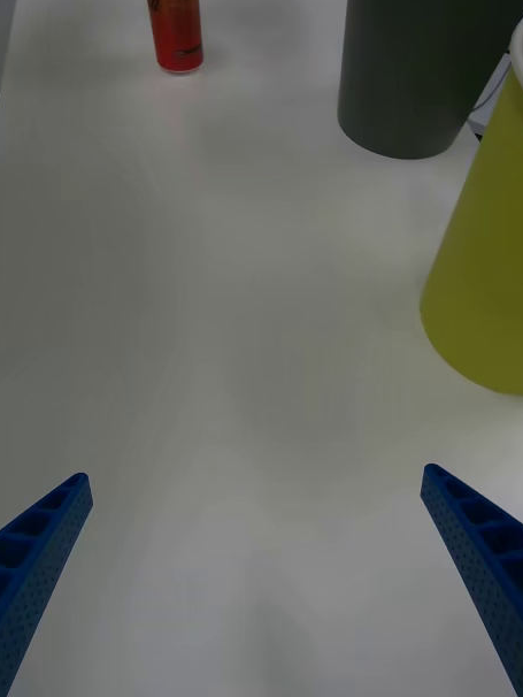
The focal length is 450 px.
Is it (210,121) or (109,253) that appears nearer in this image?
(109,253)

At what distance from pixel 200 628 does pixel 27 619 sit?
22.4 cm

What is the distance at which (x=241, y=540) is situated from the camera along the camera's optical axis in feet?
1.051

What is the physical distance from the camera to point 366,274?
1.509 feet

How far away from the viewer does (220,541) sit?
31.8cm

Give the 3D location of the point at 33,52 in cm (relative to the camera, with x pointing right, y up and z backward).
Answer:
(-30.7, 40.0, -60.2)

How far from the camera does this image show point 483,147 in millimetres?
295

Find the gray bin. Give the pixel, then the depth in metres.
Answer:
(412, 73), 0.457 metres

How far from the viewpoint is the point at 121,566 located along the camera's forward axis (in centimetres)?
30.3

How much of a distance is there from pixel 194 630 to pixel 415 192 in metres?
0.492

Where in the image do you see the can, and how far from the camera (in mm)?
[178,25], 551 mm

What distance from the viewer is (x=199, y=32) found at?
0.585 meters

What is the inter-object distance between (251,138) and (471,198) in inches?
12.65

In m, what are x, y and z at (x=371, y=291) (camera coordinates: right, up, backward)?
(0.109, 0.056, -0.450)

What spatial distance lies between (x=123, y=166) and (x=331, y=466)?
1.293ft

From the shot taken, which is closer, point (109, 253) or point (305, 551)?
point (305, 551)

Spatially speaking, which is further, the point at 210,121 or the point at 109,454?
the point at 210,121

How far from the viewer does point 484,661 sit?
0.302 metres

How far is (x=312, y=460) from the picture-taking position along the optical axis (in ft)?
1.172
